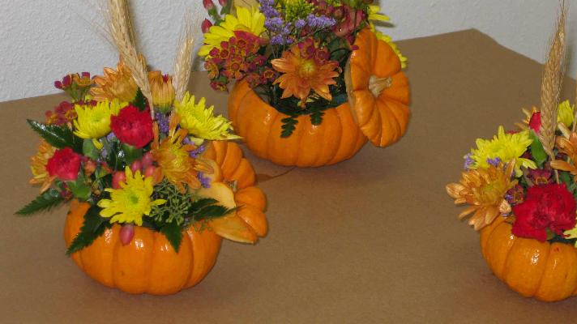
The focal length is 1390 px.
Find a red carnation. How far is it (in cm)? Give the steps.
Position in the image: (544, 212)
Opposite edges: (511, 231), (573, 196)
Span in pixels = √((573 − 511)² + (231 − 196)²) = 71 px
Physical span ≈ 5.3 cm
Distance = focal length × physical span / span in pixels = 1390 × 5.3 / 71 = 103.8 cm
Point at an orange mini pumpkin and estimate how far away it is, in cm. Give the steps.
Position in the image: (196, 240)
Opposite edges: (91, 277), (261, 191)
Span in pixels = √((261 − 91)² + (277 − 191)²) = 191 px
Physical span ≈ 14.5 cm
Distance = focal length × physical span / span in pixels = 1390 × 14.5 / 191 = 105.5 cm
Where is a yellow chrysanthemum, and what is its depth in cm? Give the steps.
Position in the image: (130, 199)
Opposite edges: (104, 217), (152, 182)
Span in pixels = √((152 − 104)² + (217 − 182)²) = 59 px
Physical span ≈ 4.4 cm
Distance = focal length × physical span / span in pixels = 1390 × 4.4 / 59 = 103.7 cm
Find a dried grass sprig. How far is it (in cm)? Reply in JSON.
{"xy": [119, 12], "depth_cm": 99.9}
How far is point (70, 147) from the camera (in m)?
1.047
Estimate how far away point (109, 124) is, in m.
1.034
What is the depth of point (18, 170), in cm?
125.6
